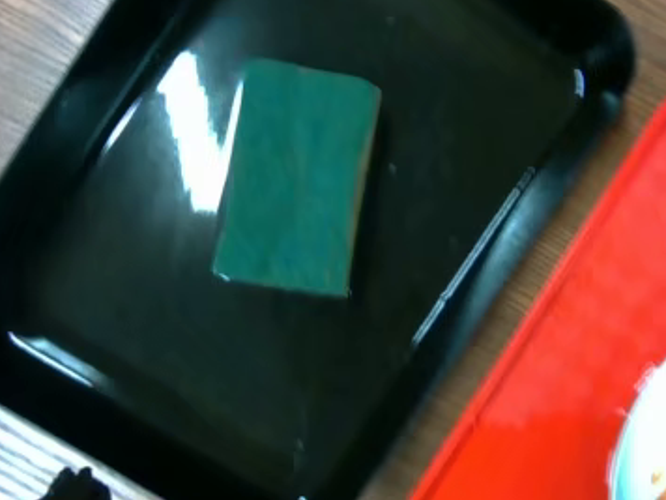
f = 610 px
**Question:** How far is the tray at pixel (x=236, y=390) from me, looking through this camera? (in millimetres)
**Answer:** The tray at pixel (x=236, y=390) sits about 282 mm away.

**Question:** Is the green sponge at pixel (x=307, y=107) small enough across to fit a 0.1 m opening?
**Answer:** Yes

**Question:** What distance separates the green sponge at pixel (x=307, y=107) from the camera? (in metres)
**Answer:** Roughly 0.247 m.

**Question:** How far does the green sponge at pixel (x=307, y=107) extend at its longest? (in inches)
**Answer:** Best guess, 3.5 in.

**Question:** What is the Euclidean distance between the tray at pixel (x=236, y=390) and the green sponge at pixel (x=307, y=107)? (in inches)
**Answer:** The distance is about 5.2 in.

